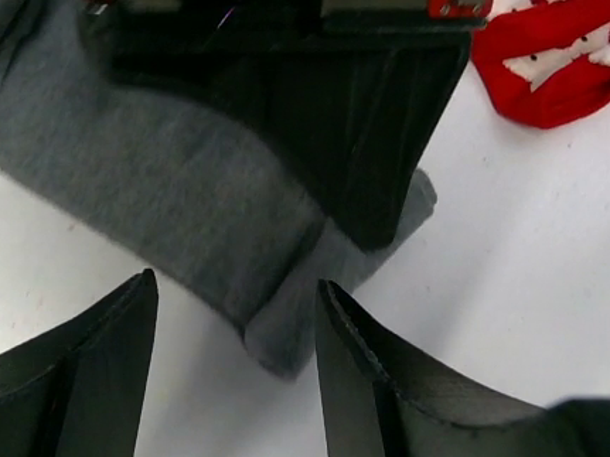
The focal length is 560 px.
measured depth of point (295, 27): 5 in.
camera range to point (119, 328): 4 in.
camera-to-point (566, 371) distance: 9 in.
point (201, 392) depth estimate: 8 in.
